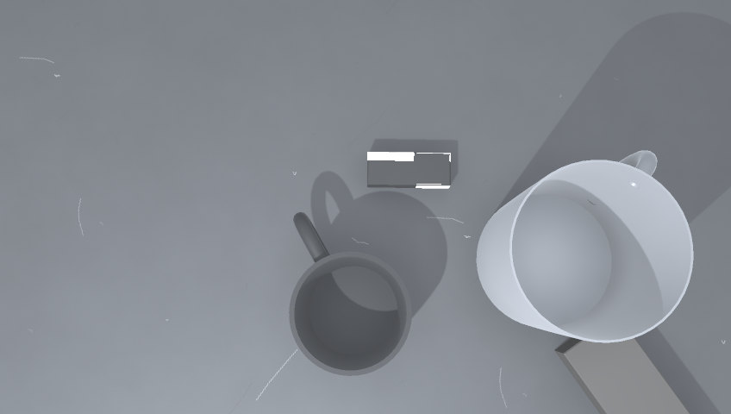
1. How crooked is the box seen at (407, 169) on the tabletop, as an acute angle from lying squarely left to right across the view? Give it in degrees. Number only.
1
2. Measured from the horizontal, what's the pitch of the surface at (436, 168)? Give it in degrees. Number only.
0
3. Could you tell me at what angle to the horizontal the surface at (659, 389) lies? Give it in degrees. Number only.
0
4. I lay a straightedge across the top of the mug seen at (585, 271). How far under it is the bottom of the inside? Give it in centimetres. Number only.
12.5
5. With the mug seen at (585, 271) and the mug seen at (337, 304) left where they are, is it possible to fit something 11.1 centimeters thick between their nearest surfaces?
No
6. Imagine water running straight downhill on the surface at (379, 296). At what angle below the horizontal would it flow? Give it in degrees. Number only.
0
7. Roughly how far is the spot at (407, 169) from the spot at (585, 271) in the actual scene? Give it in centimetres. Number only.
14.5
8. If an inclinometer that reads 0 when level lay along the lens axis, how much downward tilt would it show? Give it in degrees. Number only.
83
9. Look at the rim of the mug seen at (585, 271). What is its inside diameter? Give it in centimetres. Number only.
9.5
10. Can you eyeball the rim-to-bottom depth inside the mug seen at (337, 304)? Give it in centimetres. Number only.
6.0
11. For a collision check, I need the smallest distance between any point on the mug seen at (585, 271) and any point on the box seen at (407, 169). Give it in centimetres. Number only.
3.7
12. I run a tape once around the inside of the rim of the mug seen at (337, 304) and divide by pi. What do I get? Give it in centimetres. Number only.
7.0
